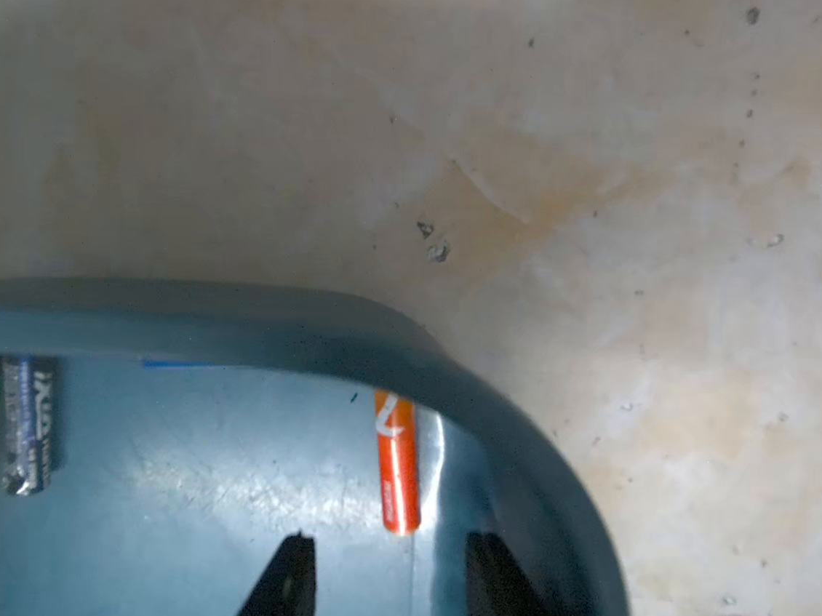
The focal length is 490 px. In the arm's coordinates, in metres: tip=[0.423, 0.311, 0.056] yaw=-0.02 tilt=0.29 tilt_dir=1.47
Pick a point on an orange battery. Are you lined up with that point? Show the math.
Orange battery: at (395, 423)
Spot straight below the gripper: (384, 479)
Offset right in the image ≈ 0.003 m
Offset up in the image ≈ 0.014 m
Image right, in the arm's axes = (cos(yaw), sin(yaw)) = (cos(-0.02), sin(-0.02)) = (1.000, -0.020)
Image up, in the arm's axes = (-sin(yaw), cos(yaw)) = (0.020, 1.000)
Move = offset right × image right + offset up × image up = 0.003 × (1.000, -0.020) + 0.014 × (0.020, 1.000) = (0.003, 0.014) m
Target = tip + move = (0.423, 0.311) + (0.003, 0.014) = (0.426, 0.325) m
Distance to move = √(0.003² + 0.014²) = 0.014 m
Lined up (within 0.02 m)? 0.014 < 0.02, so yes
